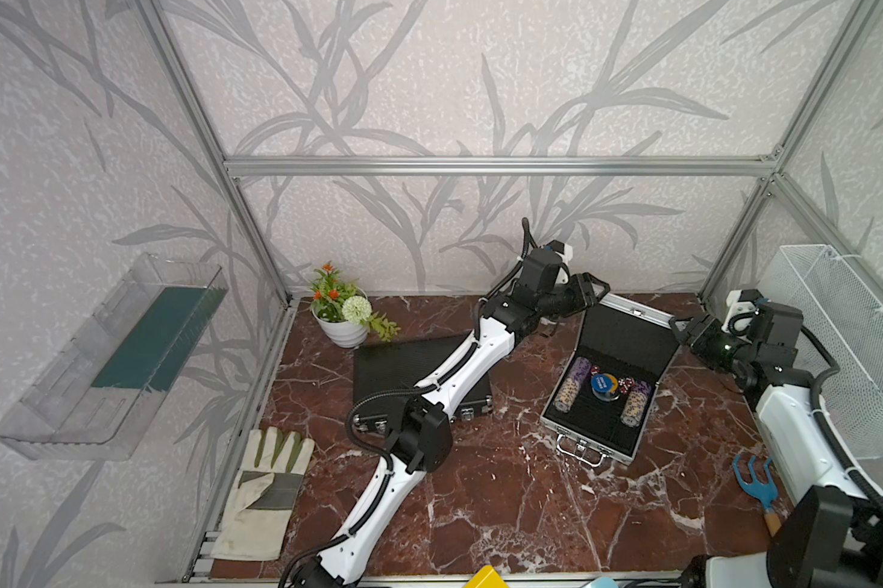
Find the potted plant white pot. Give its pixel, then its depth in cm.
(343, 310), 99.5 cm
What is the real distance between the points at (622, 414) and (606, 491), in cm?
17.0
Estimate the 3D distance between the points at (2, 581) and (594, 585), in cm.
82.7
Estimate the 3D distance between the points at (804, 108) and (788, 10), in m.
0.184
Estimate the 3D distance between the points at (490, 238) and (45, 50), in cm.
82.9
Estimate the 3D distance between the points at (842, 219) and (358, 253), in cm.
104.3
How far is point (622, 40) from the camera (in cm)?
79.9
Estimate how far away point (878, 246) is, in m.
0.752
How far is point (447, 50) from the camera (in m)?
0.811
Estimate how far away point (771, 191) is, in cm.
97.6
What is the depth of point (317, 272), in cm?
102.8
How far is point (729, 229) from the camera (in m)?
1.111
